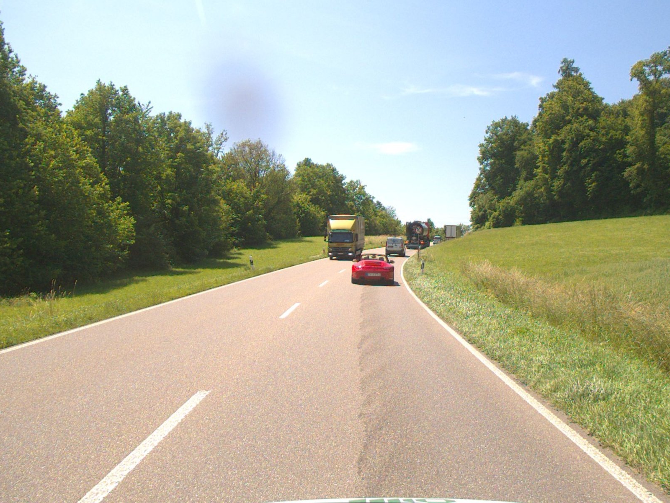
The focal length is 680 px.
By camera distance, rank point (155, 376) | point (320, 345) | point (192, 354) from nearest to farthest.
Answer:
point (155, 376), point (192, 354), point (320, 345)

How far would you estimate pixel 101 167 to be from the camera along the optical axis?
61.8 meters

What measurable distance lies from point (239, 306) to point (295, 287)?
8142 mm

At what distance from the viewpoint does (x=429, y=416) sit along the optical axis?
622 cm

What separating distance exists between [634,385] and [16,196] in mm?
44794

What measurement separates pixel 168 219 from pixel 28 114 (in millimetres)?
25290

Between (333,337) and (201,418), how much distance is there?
234 inches

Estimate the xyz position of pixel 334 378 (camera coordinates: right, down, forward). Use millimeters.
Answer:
(-4, 1468, 8217)

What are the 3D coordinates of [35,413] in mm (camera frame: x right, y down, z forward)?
(-2774, 1430, 6416)

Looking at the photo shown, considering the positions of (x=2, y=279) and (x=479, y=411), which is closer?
(x=479, y=411)

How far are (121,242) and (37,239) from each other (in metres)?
11.3

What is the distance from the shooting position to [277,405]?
670 centimetres

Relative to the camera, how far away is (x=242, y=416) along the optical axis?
632 cm

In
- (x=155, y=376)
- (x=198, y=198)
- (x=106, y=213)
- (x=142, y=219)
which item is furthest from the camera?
(x=198, y=198)

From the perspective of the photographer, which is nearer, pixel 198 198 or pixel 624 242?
pixel 624 242

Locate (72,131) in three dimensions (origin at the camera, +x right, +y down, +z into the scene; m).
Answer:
(-20.76, -9.04, 54.58)

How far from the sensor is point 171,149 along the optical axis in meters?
73.0

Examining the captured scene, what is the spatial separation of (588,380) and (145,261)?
5883 centimetres

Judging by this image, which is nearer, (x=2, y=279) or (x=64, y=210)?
(x=2, y=279)

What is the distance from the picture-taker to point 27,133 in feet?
148

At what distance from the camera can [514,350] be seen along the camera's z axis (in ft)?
31.5

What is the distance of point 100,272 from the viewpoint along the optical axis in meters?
51.1

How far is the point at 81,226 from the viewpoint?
166 ft
